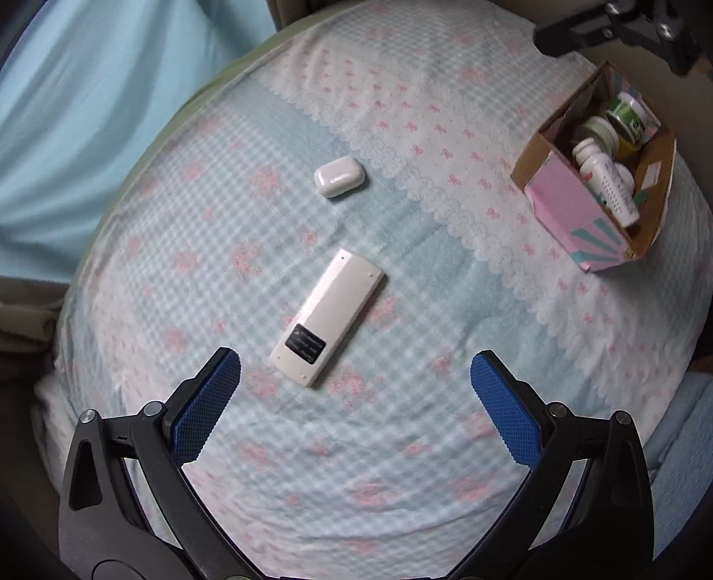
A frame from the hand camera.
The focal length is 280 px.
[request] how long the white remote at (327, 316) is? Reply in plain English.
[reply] I'd put the white remote at (327, 316) at 15 cm.
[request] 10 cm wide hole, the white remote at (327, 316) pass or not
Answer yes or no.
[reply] yes
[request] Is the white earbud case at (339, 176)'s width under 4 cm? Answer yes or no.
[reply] no
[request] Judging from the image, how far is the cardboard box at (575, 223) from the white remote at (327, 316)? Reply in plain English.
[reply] Estimated: 29 cm.
